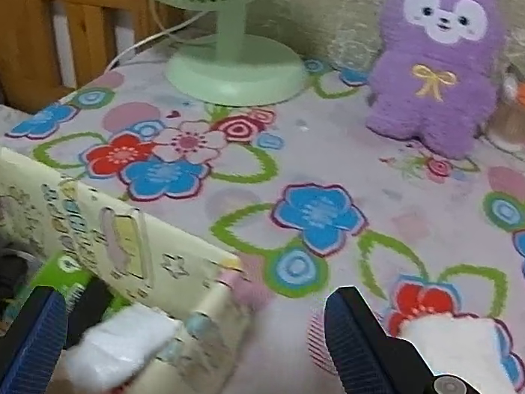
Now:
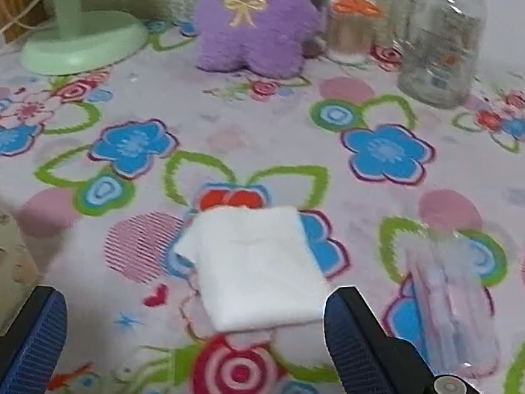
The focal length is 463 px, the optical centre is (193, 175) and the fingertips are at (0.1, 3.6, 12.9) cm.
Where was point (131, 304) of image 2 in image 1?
out of view
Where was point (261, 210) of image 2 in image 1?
[467, 322]
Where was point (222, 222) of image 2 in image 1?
[437, 333]
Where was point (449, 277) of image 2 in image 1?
out of view
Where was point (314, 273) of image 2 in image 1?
[511, 393]
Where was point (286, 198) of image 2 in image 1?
[473, 302]
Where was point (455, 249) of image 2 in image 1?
out of view
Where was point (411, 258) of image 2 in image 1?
out of view
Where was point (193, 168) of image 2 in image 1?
[386, 254]
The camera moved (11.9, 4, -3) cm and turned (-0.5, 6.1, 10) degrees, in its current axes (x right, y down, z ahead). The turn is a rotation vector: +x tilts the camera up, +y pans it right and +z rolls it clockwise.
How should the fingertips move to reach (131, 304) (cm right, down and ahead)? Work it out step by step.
Same point in image 1: out of view, so can't triangulate
Estimated depth ≈ 27.3 cm
Right of the camera ≈ -3.8 cm
Down from the camera ≈ 7.8 cm
From the fingertips = (right, down, depth) − fingertips = (-3.8, 7.8, 27.3) − (0.1, 3.6, 12.9) = (-3.9, 4.2, 14.4) cm
Between the fingers? no
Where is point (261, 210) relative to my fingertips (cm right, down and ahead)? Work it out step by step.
Same point in image 1: (467, 322)
Lens distortion: too large to triangulate
Estimated depth ≈ 29.9 cm
Right of the camera = (x − centre x) × depth ÷ focal length = (261 − 193) × 29.9 ÷ 463 = 4.4 cm
Down from the camera = (y − centre y) × depth ÷ focal length = (210 − 175) × 29.9 ÷ 463 = 2.3 cm
From the fingertips = (right, down, depth) − fingertips = (4.4, 2.3, 29.9) − (0.1, 3.6, 12.9) = (4.3, -1.3, 17.0) cm
Between the fingers? no
